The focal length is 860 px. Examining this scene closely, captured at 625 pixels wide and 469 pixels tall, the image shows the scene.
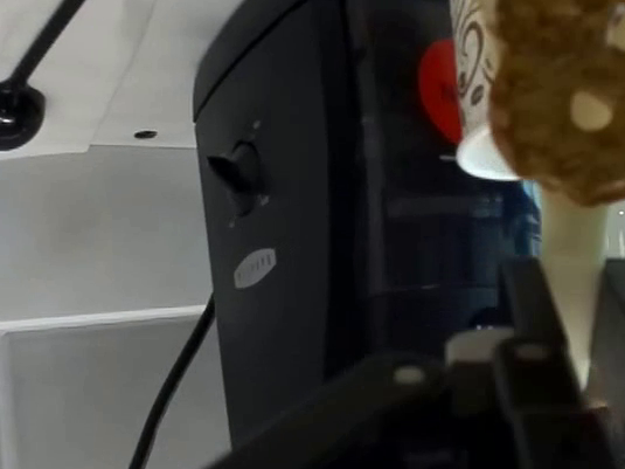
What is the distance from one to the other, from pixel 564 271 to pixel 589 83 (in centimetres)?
3.7

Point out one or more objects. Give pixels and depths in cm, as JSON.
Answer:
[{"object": "white spoon", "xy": [573, 240], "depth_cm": 15.0}, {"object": "red sticker", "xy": [439, 89], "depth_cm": 33.6}, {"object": "cookie", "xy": [605, 16], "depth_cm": 13.0}, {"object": "oval badge", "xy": [255, 267], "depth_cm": 37.4}]

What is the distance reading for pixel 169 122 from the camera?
0.51 m

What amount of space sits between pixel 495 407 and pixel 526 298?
0.03 m

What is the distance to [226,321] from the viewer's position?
16.03 inches

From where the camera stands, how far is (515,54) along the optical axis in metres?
0.14

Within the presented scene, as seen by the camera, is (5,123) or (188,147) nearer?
(5,123)

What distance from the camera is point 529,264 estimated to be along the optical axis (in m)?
0.15

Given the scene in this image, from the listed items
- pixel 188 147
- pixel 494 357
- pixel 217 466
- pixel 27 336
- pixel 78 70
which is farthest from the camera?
pixel 188 147

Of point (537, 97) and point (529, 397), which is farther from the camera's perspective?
point (537, 97)

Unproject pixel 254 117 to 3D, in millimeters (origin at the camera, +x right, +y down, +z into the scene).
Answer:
(-24, -50, 374)

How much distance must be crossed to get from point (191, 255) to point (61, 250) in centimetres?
7.6

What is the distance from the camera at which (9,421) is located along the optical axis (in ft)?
1.56

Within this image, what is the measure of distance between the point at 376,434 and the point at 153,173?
0.45m

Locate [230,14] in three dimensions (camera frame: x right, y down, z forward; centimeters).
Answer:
(-3.6, -10.0, 39.7)

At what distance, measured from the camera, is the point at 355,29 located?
337 mm

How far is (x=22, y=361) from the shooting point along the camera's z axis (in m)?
0.48

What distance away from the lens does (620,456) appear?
9.3 centimetres
